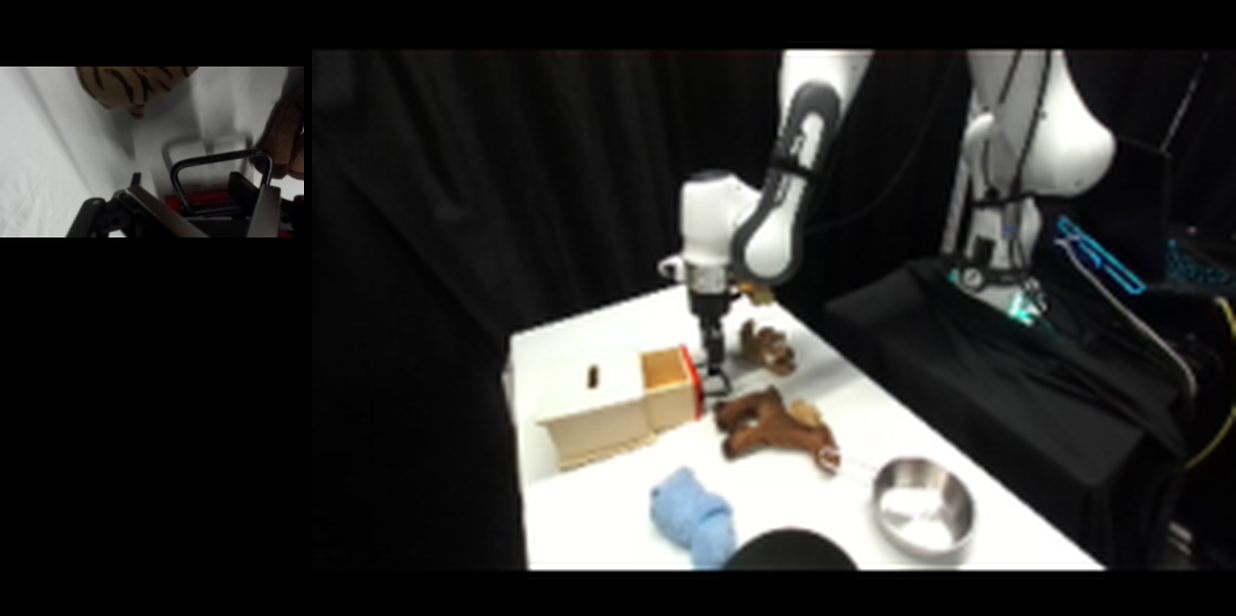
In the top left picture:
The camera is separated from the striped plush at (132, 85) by 101 millimetres.
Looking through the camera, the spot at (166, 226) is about 78 millimetres away.
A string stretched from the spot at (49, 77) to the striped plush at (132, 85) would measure 106 millimetres.
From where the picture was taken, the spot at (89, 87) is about 91 millimetres away.
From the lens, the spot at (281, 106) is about 173 millimetres away.
